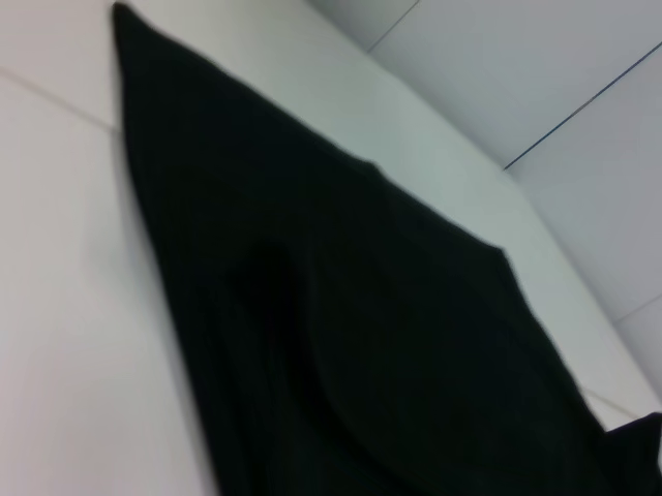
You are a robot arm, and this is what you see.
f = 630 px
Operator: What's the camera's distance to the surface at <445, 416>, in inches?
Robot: It's roughly 16.0 inches from the lens.
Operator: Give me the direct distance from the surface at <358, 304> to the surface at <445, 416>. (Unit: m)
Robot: Best guess: 0.091 meters.
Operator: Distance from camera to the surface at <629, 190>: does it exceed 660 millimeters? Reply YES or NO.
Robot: YES.
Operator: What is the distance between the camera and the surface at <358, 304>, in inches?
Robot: The surface at <358, 304> sits about 16.5 inches away.
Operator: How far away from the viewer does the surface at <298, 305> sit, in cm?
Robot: Close to 35.7 centimeters.
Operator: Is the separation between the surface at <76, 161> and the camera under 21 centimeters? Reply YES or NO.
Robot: NO.
